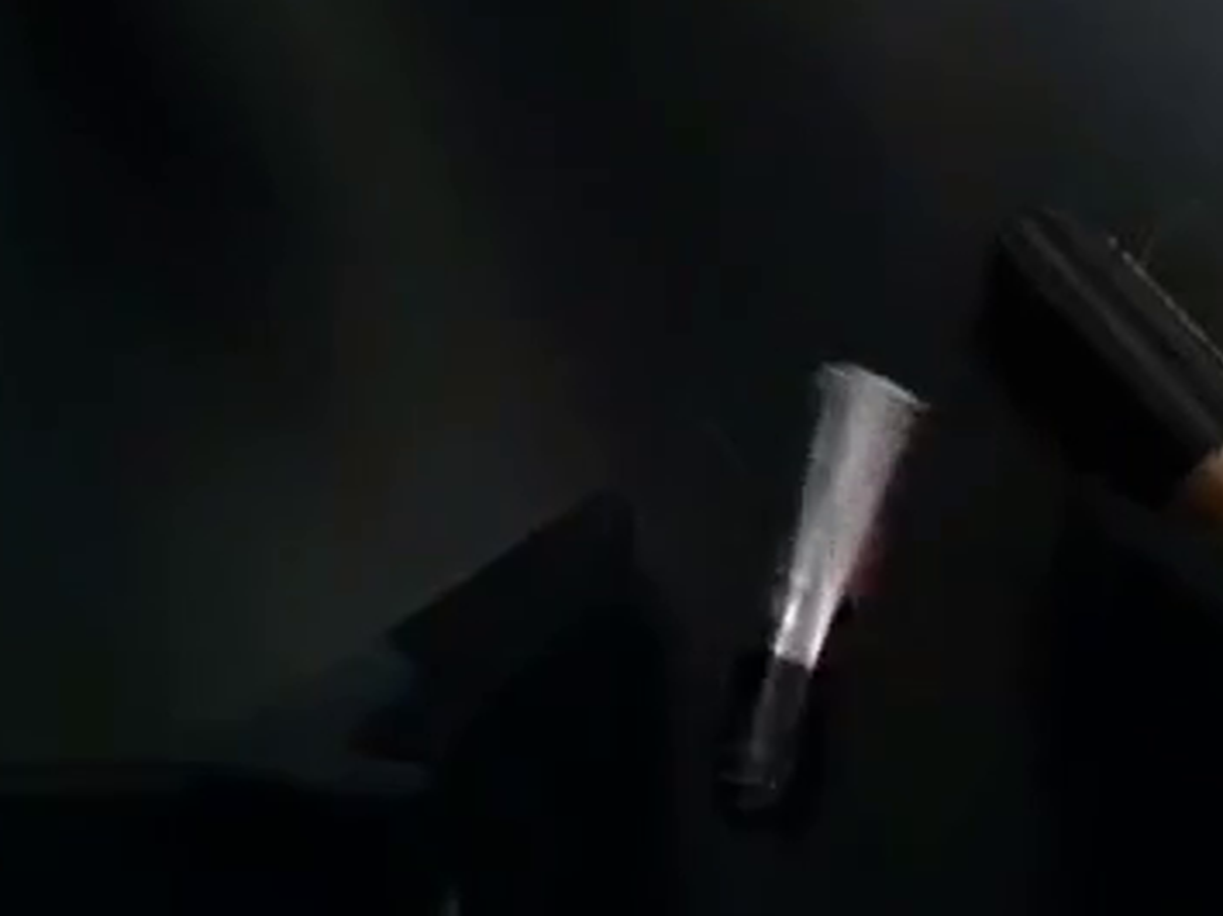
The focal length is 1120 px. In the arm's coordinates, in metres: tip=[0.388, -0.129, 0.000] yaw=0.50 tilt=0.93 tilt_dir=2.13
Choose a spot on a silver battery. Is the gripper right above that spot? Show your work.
Silver battery: pixel (818, 559)
Spot straight below the gripper: (836, 567)
Offset right in the image: about -0.002 m
Offset up in the image: about 0.001 m
Image right, in the arm's axes = (cos(yaw), sin(yaw)) = (cos(0.50), sin(0.50)) = (0.878, 0.479)
Image up, in the arm's axes = (-sin(yaw), cos(yaw)) = (-0.479, 0.878)
Move = offset right * image right + offset up * image up = -0.002 * (0.878, 0.479) + 0.001 * (-0.479, 0.878) = (-0.002, 0.000) m
Goal = tip + move = (0.388, -0.129) + (-0.002, 0.000) = (0.386, -0.129) m
Distance to move = sqrt((-0.002)^2 + 0.000^2) = 0.002 m
Lined up (within 0.02 m)? 0.002 < 0.02, so yes
